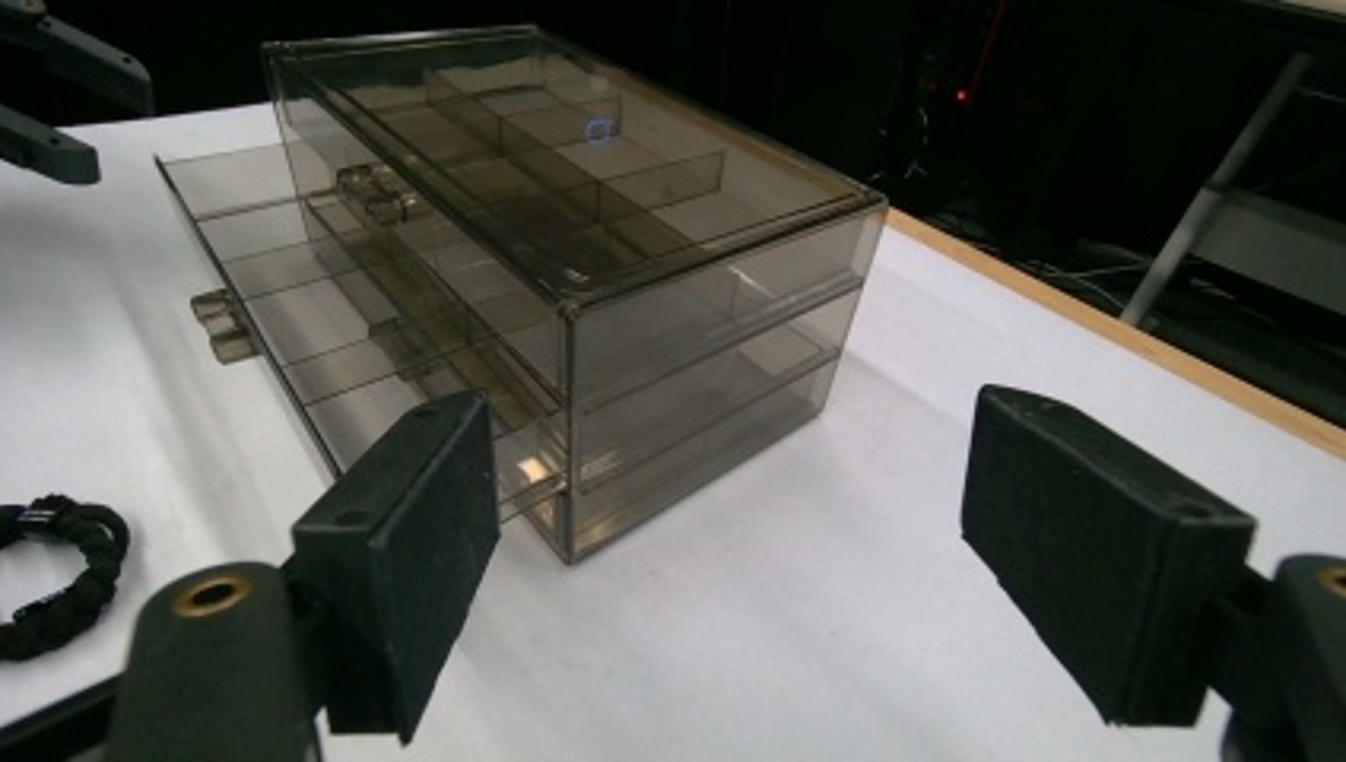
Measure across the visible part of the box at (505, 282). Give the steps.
True span ~ 27.0 cm
Endpoints: (235, 152), (798, 424)
Span in pixels = sqrt((798 - 235)**2 + (424 - 152)**2) = 625 px
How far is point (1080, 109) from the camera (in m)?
1.456
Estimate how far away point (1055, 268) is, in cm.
184.5
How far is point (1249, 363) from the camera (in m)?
1.577
